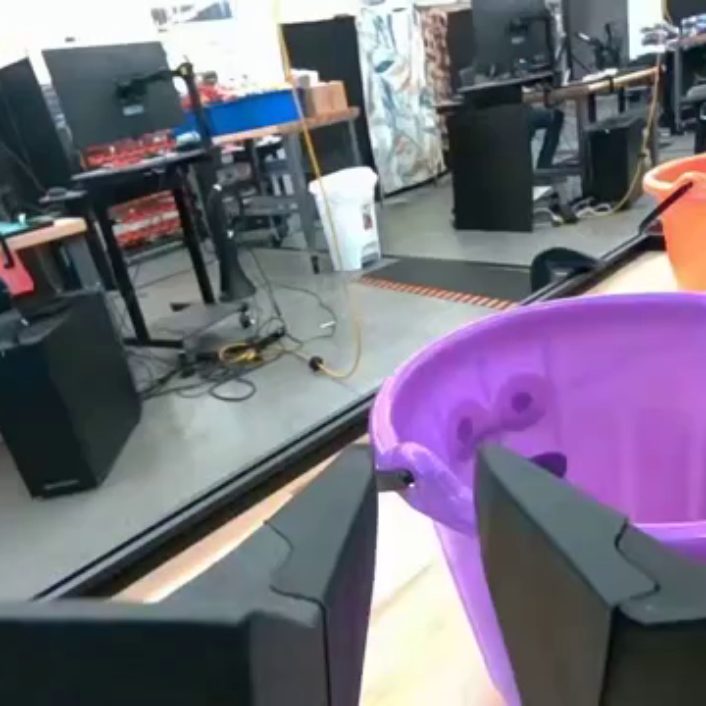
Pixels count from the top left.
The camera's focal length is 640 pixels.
Q: how far forward must the claw go to be level with the purple basket at [679, 452]
Use inches. Round it.
A: 6 inches.
Q: Tell me if the purple basket at [679, 452] is further right than the fingers.
A: Yes.
